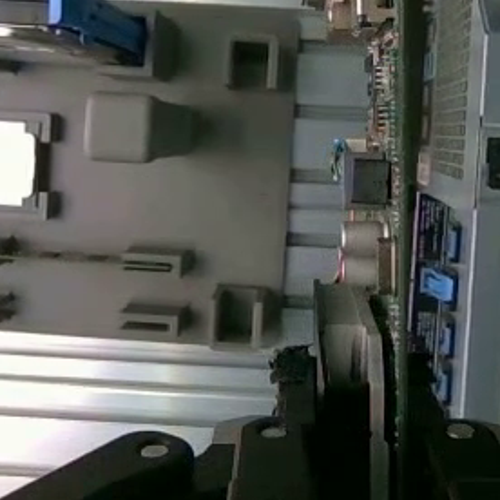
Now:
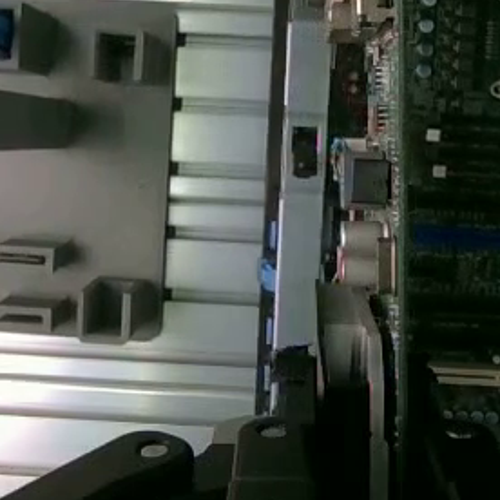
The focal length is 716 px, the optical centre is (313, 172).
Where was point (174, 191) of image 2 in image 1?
[294, 198]
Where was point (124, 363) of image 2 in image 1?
[246, 370]
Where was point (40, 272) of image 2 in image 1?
[166, 279]
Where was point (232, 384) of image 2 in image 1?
hidden
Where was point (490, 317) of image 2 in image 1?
out of view
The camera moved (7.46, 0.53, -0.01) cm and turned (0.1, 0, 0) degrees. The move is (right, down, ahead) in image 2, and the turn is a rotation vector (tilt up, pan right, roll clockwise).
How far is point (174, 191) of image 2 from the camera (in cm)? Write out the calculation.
In image 1: (294, 198)
Lens distortion: small
Without the rotation = (294, 198) rotated by (-0.1, 0, 0) degrees = (294, 199)
Shift in x = 294 - 174 = 120 px
Pixels from centre = 294 - 313 = -19 px
Depth = (focal length * move right - pixels from centre * move ahead) / shift = (716 * 7.46 - (-19) * (-0.01)) / 120 = (5341.36 - 0.19) / 120 = 5341.17 / 120 = 44.5 cm
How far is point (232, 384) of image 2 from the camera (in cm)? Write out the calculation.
In image 1: hidden, so can't triangulate
Depth ≈ 45.1 cm
